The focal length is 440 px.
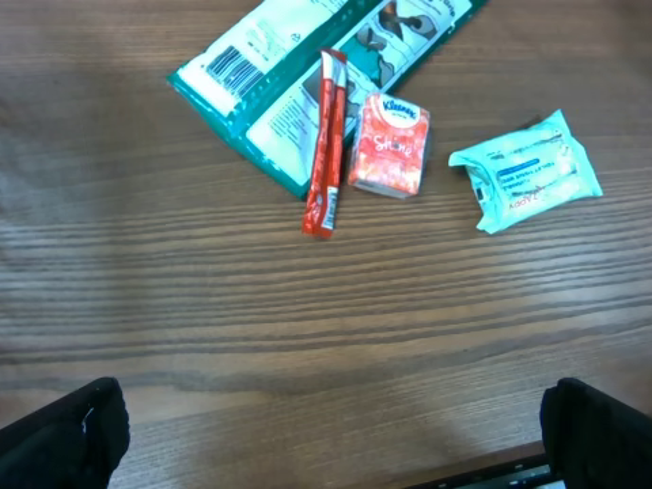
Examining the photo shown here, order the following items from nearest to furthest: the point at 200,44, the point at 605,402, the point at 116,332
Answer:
the point at 605,402 < the point at 116,332 < the point at 200,44

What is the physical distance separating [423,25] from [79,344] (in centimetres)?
37.7

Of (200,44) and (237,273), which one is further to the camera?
(200,44)

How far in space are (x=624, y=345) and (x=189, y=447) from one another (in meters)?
0.374

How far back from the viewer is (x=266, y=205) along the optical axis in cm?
35.2

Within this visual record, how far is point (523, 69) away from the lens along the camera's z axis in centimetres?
40.7

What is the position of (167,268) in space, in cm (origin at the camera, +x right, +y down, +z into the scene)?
(-11.9, 1.8, 33.4)

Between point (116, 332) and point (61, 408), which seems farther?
point (116, 332)

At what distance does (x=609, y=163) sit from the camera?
40.6 centimetres

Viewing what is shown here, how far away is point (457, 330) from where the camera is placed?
0.360 m

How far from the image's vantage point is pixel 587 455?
3.23 inches

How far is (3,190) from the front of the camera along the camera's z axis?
1.069 feet

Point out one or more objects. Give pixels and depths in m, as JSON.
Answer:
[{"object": "barcode", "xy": [224, 64], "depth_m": 0.348}]

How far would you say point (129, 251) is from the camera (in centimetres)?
33.2

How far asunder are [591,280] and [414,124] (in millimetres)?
214

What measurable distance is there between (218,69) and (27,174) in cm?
16.1

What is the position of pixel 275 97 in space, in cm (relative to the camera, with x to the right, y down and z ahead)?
(-4.0, -11.6, 34.9)

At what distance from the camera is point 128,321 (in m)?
0.325
